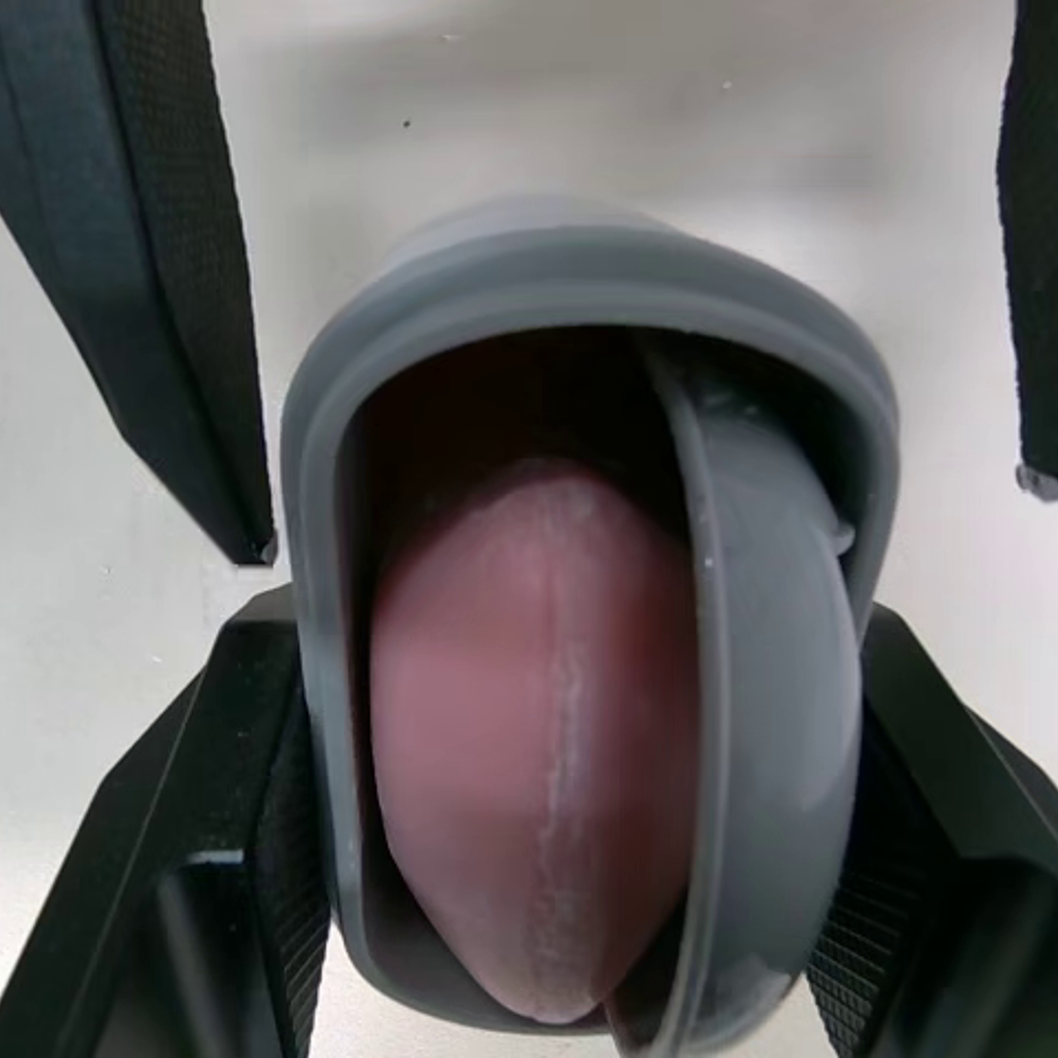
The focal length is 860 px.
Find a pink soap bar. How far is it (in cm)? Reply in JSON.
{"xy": [538, 752], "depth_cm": 5.5}
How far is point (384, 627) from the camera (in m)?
0.062
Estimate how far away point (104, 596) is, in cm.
13.9
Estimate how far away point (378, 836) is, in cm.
6.8
